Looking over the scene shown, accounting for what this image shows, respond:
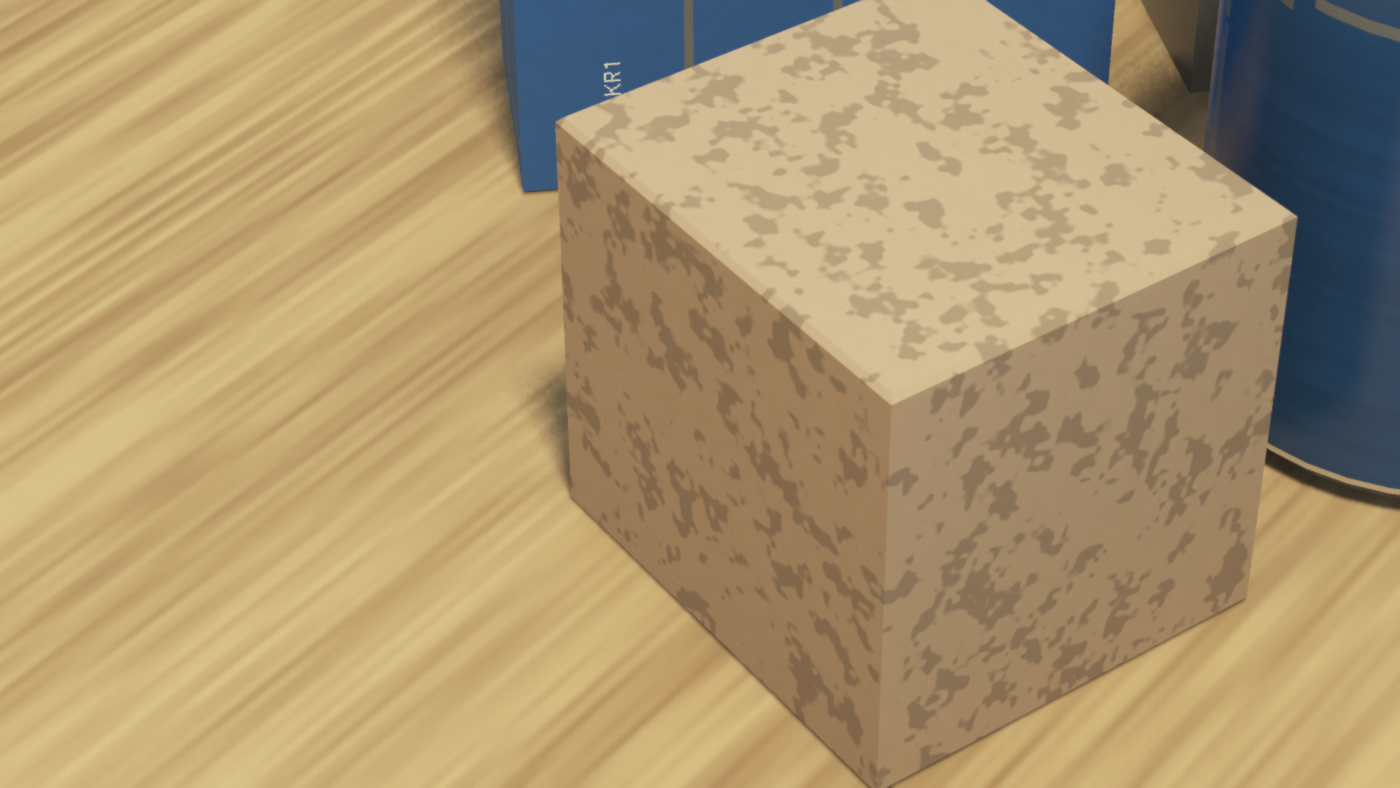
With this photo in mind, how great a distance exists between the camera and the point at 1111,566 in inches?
15.85

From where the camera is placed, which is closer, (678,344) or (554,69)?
(678,344)

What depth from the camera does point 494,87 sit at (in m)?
0.520

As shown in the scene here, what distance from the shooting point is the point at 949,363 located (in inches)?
14.34

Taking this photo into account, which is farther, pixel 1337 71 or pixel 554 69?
pixel 554 69

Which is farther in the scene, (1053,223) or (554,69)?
(554,69)

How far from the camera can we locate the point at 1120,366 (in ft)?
1.251

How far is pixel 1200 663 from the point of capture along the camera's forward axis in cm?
41.7

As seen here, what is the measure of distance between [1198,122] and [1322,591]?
4.27 inches

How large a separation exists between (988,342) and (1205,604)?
0.070 metres

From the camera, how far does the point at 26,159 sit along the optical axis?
506mm

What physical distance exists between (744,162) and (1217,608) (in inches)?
3.44

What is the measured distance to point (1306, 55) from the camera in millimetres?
405

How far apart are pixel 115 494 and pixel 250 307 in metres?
0.044

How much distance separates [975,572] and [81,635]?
0.389 feet

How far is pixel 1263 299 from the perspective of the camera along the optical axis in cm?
39.1

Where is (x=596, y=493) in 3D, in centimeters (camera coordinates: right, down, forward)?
(-1.4, 1.3, 43.4)

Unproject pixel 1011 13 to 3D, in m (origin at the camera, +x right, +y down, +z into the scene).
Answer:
(0.047, -0.057, 0.488)

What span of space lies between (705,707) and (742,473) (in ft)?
0.110

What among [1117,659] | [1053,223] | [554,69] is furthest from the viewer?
[554,69]

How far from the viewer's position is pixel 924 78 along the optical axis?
16.09 inches

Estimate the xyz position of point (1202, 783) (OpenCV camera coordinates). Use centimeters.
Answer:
(6.2, 4.8, 40.0)

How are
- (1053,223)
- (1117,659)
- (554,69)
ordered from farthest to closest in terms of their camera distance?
(554,69) > (1117,659) > (1053,223)
